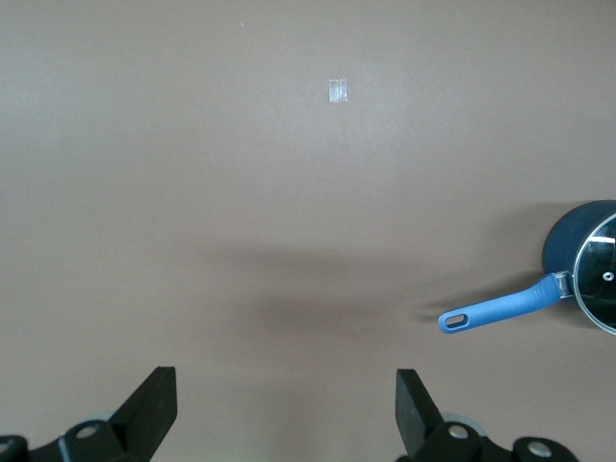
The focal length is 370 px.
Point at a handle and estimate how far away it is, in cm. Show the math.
Location: (544, 294)
Endpoints: (441, 329), (559, 285)
Apparent span = √((559 - 441)² + (329 - 285)²) = 126 px
Real span ≈ 15.8 cm
Distance = focal length × real span / apparent span = 370 × 15.8 / 126 = 46.4 cm
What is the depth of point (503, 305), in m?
0.448
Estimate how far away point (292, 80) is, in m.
0.514
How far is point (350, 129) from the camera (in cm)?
52.0
